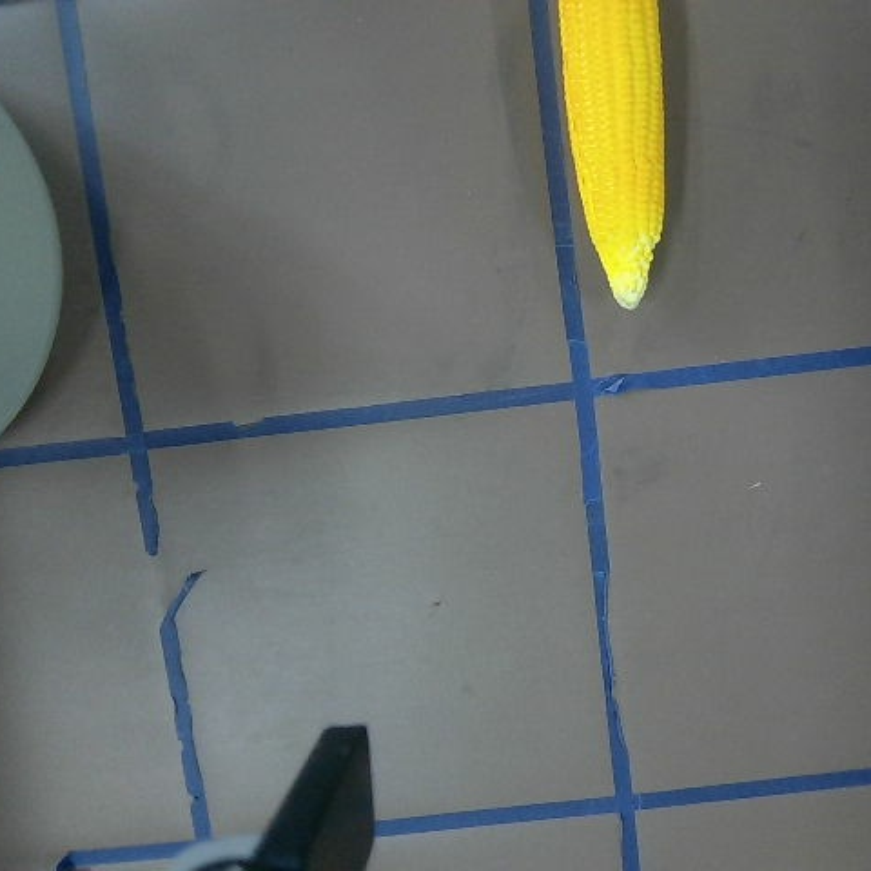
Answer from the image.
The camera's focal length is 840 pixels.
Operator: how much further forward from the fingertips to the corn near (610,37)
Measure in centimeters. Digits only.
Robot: 25.4
